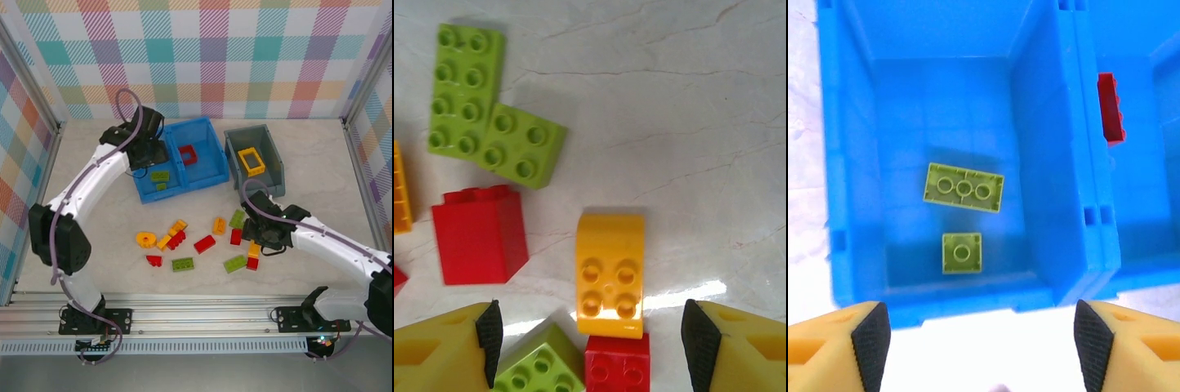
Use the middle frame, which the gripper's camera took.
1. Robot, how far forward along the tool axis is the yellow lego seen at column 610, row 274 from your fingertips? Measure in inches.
1.9 inches
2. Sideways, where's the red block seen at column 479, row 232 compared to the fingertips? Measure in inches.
1.9 inches left
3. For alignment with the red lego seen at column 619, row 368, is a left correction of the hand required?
Nope
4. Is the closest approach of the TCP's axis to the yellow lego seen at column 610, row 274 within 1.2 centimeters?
Nope
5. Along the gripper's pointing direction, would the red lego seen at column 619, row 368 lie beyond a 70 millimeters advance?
Nope
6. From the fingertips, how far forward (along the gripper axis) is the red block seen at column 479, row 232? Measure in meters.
0.053 meters
